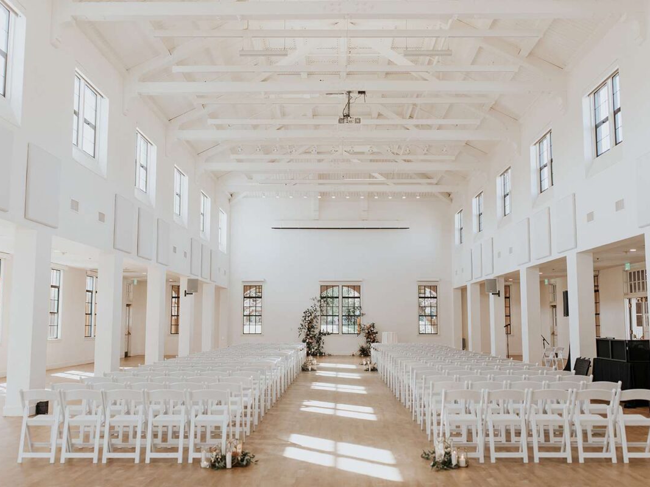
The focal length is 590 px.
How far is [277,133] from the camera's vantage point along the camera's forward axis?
54.6 feet

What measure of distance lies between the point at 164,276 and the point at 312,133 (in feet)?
18.9

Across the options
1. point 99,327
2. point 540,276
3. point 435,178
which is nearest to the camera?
point 99,327

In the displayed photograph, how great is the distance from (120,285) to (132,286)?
44.1 ft

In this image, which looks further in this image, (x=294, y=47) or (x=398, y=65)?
(x=294, y=47)

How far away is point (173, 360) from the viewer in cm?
1259

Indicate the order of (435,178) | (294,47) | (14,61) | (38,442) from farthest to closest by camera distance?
(435,178) > (294,47) > (14,61) > (38,442)

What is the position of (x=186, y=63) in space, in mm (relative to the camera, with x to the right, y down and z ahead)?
(-3520, -4563, 15012)

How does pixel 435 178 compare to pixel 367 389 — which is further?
pixel 435 178

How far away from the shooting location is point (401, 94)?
63.2ft

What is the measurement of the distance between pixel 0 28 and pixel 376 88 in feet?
23.5

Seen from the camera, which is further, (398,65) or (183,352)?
(183,352)

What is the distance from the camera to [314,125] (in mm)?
23524

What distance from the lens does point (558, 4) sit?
9650mm

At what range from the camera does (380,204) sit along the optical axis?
2717 centimetres

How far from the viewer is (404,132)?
54.1 ft

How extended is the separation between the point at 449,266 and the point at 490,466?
20792 millimetres

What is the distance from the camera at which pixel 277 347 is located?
683 inches

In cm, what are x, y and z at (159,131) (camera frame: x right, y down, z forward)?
(-457, -309, 1639)

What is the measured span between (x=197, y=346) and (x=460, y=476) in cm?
2052

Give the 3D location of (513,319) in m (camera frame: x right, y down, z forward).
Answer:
(8.49, 3.44, 26.42)

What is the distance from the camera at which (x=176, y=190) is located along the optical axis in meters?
18.6

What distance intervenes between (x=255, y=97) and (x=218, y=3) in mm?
7270
